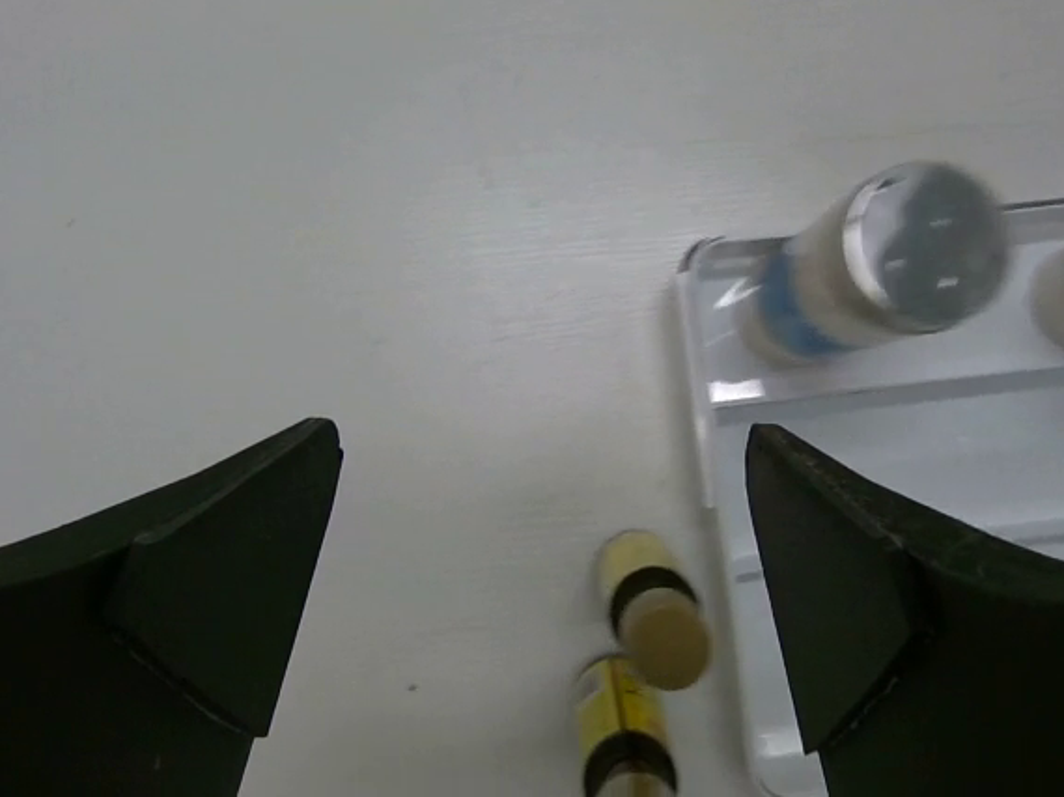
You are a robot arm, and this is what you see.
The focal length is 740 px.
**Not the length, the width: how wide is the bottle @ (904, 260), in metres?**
0.055 metres, roughly.

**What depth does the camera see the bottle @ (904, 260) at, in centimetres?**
Somewhere near 24.3 centimetres.

